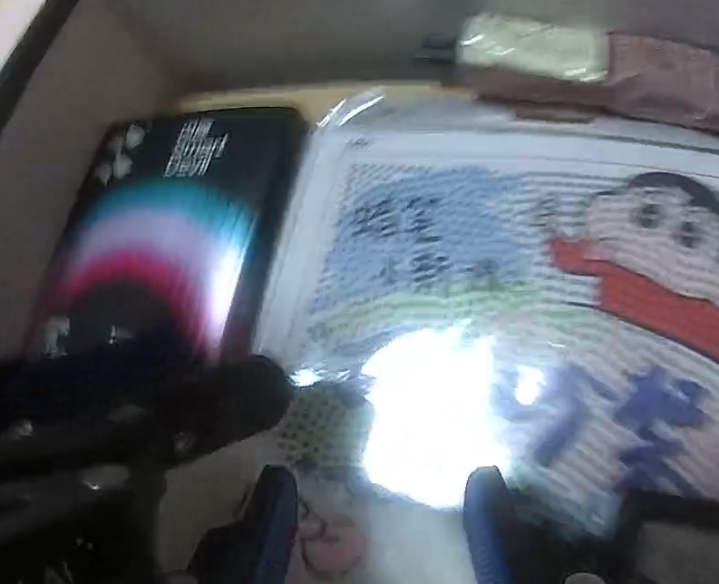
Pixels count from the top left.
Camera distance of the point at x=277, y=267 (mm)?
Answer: Approximately 200 mm.
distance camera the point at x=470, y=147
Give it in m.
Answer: Approximately 0.189 m.
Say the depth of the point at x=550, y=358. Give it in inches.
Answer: Approximately 6.1 in.
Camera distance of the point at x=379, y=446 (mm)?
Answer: Approximately 165 mm.
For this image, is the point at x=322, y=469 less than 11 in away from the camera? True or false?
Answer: True.
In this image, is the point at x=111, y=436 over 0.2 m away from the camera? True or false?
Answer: False.
